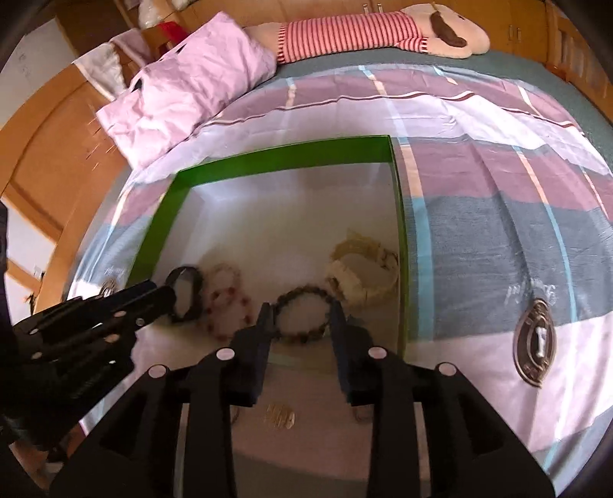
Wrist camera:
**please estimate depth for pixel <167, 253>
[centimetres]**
26.9 centimetres

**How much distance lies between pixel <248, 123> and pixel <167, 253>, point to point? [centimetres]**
32.9 centimetres

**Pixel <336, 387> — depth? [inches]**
6.7 inches

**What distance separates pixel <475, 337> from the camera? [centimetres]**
15.2 centimetres

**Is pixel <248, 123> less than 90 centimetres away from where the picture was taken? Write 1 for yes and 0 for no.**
1

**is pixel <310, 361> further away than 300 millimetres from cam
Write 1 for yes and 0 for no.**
0

